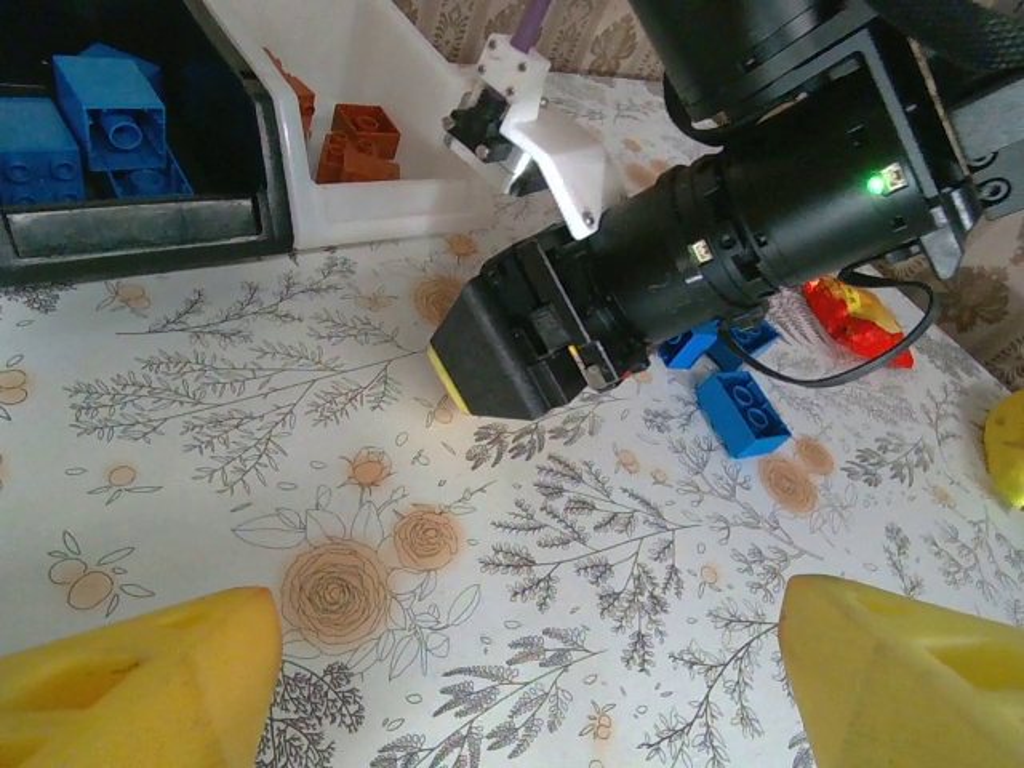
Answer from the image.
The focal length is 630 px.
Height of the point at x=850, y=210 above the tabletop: 17.1 cm
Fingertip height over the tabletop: 14.5 cm
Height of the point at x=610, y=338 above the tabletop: 9.2 cm
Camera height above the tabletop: 23.1 cm
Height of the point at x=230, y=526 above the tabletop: 0.0 cm
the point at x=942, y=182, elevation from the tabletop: 18.9 cm
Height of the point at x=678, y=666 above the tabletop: 0.0 cm
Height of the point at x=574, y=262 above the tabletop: 10.6 cm
